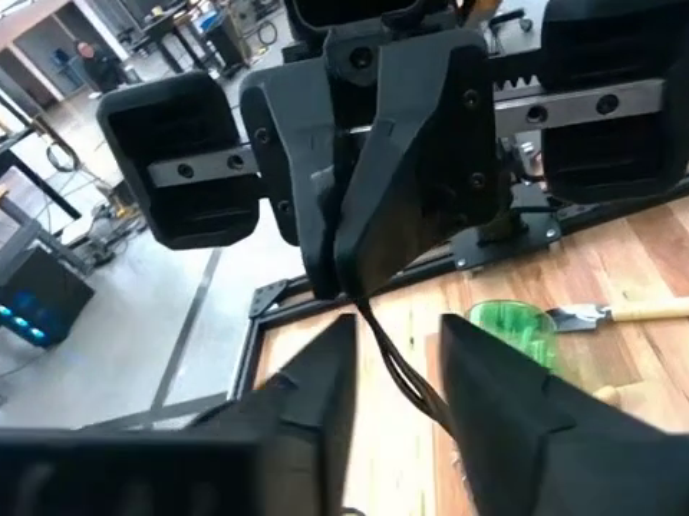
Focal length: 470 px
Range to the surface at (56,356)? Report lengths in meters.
It's about 2.925 meters away.
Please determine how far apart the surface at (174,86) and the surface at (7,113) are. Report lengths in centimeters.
Looks like 451.7 centimeters.
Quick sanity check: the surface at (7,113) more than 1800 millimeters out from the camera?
yes
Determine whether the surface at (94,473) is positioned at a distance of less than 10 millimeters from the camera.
no
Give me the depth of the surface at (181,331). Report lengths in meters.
Its depth is about 2.432 meters.
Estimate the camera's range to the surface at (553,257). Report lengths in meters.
0.527 meters, roughly.
